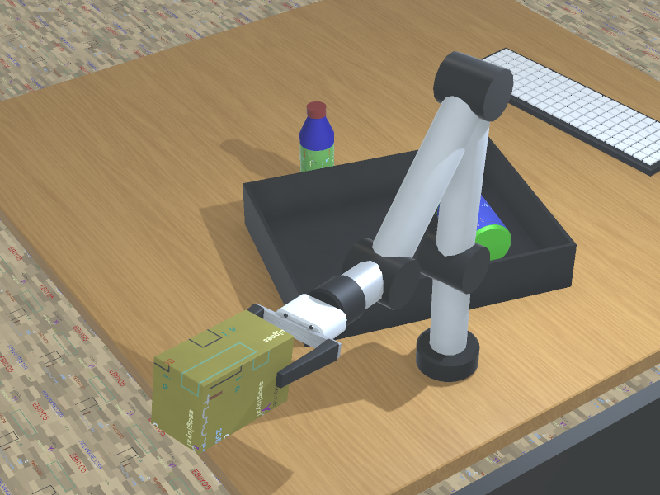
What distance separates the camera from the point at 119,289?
188.2 centimetres

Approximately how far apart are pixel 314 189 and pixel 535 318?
1.321 feet

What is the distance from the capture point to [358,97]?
230.8cm

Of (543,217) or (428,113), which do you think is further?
(428,113)

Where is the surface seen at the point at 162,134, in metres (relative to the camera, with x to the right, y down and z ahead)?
(-0.281, -0.191, 2.216)

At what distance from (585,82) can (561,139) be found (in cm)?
20.4

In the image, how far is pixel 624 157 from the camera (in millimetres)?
2130

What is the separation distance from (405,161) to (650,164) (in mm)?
403

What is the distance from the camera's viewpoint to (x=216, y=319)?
5.998ft

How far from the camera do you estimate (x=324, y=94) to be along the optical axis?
2.318 metres

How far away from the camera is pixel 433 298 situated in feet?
5.508

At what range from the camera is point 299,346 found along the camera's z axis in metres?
1.782

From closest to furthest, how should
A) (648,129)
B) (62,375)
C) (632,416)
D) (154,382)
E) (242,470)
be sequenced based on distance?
(154,382), (632,416), (242,470), (648,129), (62,375)

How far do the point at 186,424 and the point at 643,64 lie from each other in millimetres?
2775

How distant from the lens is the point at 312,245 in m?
1.959

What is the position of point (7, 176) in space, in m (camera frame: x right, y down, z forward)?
(-0.519, -0.113, 2.116)

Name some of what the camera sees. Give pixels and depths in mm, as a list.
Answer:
- box [219,380]: 1256 mm

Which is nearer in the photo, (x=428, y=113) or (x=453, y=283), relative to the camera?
(x=453, y=283)
